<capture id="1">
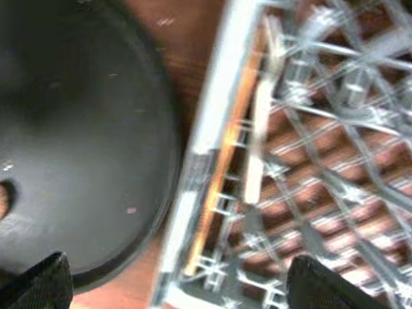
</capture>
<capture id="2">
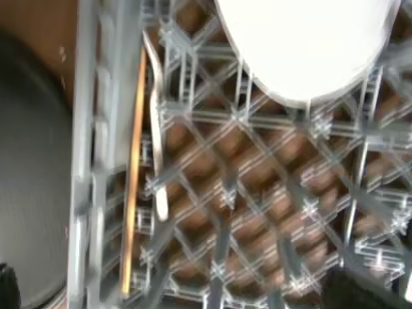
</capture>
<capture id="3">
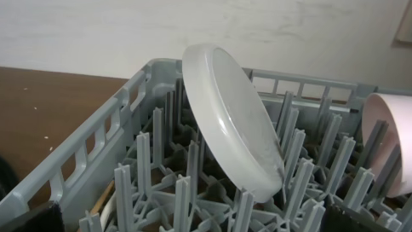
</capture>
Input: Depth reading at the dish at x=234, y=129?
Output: Approximately 23.1 centimetres.
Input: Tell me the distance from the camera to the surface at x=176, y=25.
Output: Approximately 57.2 centimetres.
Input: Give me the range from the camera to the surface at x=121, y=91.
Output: Approximately 34.1 centimetres.
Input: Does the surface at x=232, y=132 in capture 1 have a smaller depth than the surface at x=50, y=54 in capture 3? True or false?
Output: True.
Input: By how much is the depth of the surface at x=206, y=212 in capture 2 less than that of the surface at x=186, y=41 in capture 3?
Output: 27.2 centimetres.
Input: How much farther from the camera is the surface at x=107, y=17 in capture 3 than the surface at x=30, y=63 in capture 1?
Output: 24.3 centimetres.
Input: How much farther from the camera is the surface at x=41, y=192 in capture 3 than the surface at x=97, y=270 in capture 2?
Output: 4.3 centimetres.
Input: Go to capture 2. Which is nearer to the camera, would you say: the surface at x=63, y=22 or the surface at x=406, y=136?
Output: The surface at x=406, y=136.
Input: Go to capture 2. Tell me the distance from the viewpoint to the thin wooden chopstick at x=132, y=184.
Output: Approximately 30.3 centimetres.
